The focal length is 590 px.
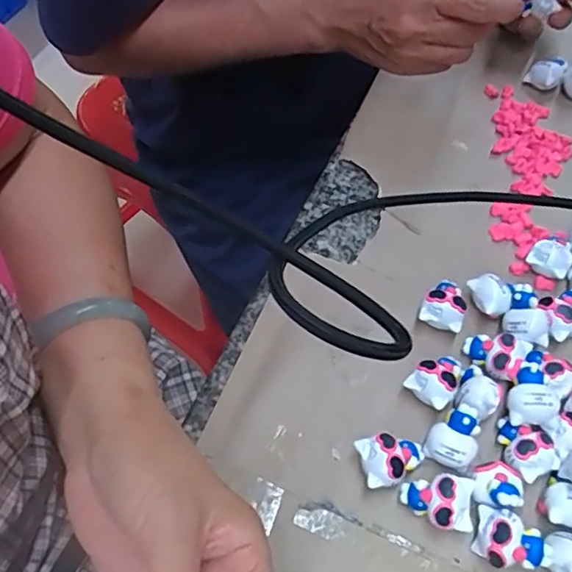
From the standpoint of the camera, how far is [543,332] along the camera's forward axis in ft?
1.091

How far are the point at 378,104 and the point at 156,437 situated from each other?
0.986ft

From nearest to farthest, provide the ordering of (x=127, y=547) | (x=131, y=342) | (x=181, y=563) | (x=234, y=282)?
(x=181, y=563)
(x=127, y=547)
(x=131, y=342)
(x=234, y=282)

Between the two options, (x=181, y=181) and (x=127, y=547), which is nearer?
(x=127, y=547)

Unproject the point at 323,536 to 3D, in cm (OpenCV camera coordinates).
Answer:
(1.9, 12.4, 29.3)

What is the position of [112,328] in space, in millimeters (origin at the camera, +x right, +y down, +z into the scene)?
(-88, 21, 296)

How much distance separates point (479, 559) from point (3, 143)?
329mm

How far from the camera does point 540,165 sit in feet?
1.388

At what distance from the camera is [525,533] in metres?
0.278

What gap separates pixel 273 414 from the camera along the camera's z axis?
323 mm

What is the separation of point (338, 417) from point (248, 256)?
302 mm

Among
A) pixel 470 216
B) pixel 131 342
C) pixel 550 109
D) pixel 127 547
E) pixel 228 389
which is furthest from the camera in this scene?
pixel 550 109

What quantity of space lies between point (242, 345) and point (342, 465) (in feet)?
0.290

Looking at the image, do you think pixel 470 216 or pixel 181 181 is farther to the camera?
pixel 181 181

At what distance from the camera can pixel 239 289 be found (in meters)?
0.595

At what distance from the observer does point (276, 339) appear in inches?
13.67

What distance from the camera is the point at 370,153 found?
42.4 centimetres

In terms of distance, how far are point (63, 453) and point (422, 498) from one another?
17.6cm

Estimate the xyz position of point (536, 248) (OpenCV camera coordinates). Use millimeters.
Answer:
(158, -24, 371)

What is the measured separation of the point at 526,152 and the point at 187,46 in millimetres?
274

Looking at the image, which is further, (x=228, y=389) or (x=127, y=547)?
(x=228, y=389)

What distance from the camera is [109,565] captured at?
26.1 centimetres

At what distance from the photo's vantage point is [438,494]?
28.6 centimetres
